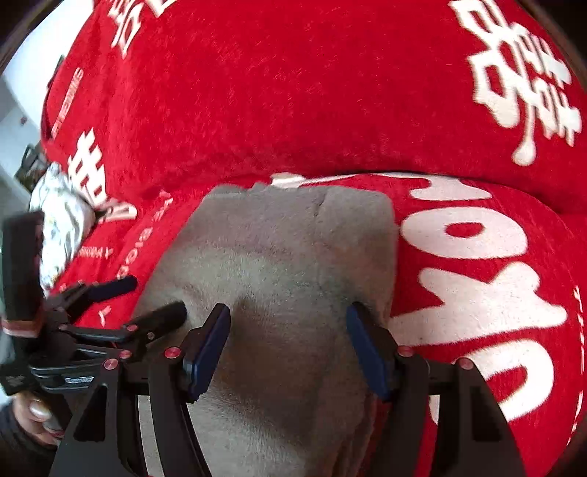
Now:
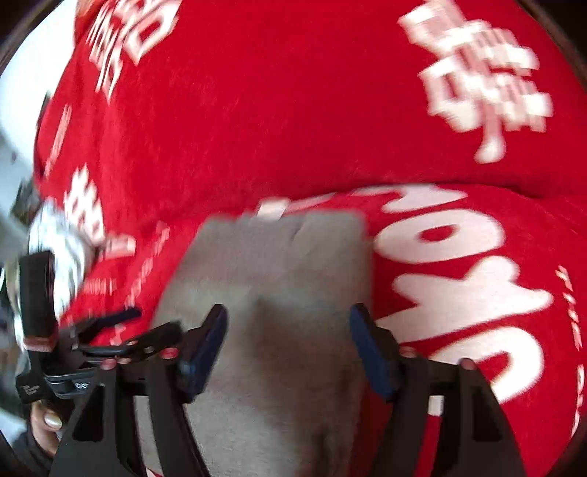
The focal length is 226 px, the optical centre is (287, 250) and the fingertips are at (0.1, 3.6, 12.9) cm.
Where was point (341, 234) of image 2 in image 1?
[367, 214]
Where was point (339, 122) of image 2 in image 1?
[376, 93]
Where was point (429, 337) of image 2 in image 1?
[451, 341]
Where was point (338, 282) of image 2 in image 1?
[361, 267]
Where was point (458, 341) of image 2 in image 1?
[478, 349]
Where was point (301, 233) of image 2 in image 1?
[321, 209]
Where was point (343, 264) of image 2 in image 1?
[368, 247]
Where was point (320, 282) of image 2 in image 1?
[340, 265]
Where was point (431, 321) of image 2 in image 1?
[453, 324]
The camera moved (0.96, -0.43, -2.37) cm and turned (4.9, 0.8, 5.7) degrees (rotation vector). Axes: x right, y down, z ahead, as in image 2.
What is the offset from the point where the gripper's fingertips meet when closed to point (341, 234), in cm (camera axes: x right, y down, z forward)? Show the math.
Match in image 1: (367, 214)
Lens distortion: too large to triangulate
Depth by eye ≈ 19.7 cm
Right of the camera = (x - centre x) × depth / focal length = (341 - 287) × 19.7 / 226 = 4.7 cm
Down from the camera = (y - centre y) × depth / focal length = (234 - 250) × 19.7 / 226 = -1.4 cm
From the fingertips = (right, down, depth) - fingertips = (4.7, -1.4, 19.7) - (0.1, 3.6, 12.9) = (4.6, -5.0, 6.8) cm
Would closing now pinch that exact spot? no
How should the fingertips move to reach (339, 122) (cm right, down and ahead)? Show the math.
Match in image 1: (376, 93)
Lens distortion: too large to triangulate
Depth by eye ≈ 17.6 cm
Right of the camera ≈ 4.7 cm
Down from the camera ≈ -11.6 cm
From the fingertips = (right, down, depth) - fingertips = (4.7, -11.6, 17.6) - (0.1, 3.6, 12.9) = (4.6, -15.2, 4.7) cm
Would closing now pinch that exact spot? no
